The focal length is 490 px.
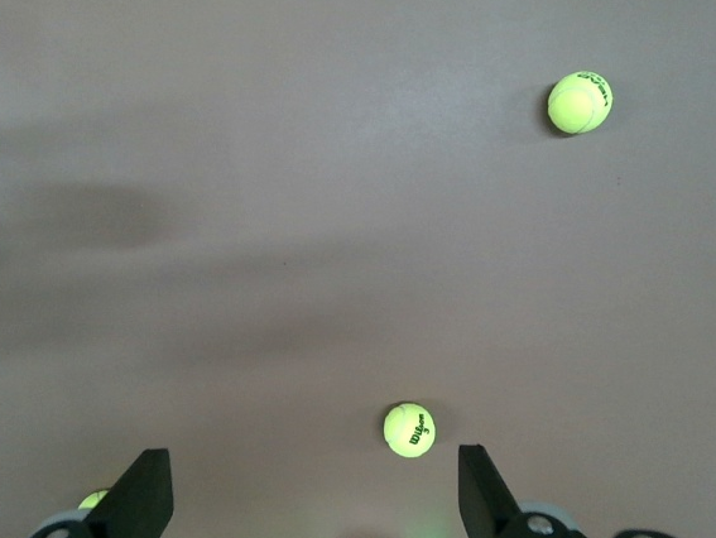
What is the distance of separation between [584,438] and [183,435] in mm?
562

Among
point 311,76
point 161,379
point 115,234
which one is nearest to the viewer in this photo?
point 311,76

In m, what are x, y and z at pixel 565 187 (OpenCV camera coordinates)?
(0.255, -0.100, 0.606)

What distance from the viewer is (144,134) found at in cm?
60.3

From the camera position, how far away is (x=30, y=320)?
65.7cm

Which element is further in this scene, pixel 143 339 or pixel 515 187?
pixel 143 339

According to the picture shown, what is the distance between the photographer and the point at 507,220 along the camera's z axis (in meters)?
0.616

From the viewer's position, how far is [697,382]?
655mm

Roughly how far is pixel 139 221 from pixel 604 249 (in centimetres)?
59.5

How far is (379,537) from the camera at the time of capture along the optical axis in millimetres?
717

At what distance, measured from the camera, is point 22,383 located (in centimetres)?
67.6

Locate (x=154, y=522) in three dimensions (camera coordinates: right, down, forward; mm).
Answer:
(-58, 72, 136)

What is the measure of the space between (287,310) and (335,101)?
270 millimetres

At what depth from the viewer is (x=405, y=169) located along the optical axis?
605mm

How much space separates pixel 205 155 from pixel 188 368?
11.32 inches

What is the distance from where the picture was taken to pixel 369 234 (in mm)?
623

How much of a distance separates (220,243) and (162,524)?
51.4 cm

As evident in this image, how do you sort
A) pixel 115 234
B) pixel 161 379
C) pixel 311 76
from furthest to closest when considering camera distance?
1. pixel 161 379
2. pixel 115 234
3. pixel 311 76

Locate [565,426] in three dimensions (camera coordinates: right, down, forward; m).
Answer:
(0.285, 0.217, 0.673)

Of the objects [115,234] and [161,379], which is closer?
[115,234]

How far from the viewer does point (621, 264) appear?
2.047 feet

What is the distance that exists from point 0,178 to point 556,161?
2.306 feet
